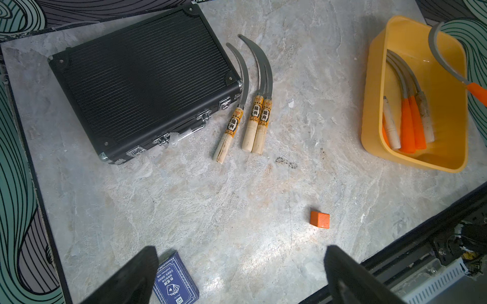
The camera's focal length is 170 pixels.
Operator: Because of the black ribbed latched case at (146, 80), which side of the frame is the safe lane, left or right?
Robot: Right.
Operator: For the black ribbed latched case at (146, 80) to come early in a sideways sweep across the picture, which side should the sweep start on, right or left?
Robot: Left.
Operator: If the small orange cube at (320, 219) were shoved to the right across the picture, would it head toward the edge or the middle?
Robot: The edge.
